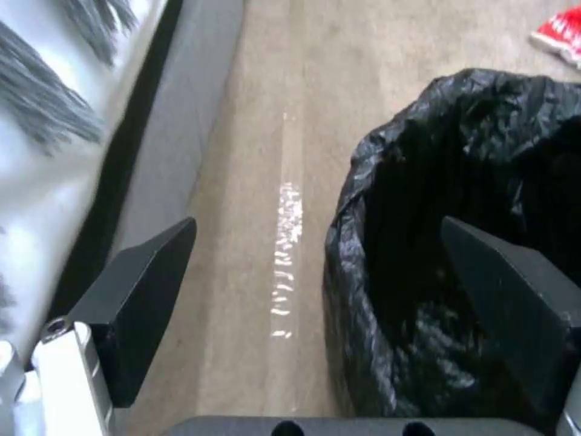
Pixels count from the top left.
**Guess how far the surface at [330, 161] is from the lens. (in cm) Tell me briefly.**
Roughly 55.3 cm.

**The surface at [385, 57] is how far from the camera, in cm? Tell me briefly.**
I'd estimate 66.2 cm.

**Could you tell me how far apart the surface at [562, 48] and the surface at [114, 21] really are, in cm? Tell me briefly.**
Straight line: 79.6 cm.

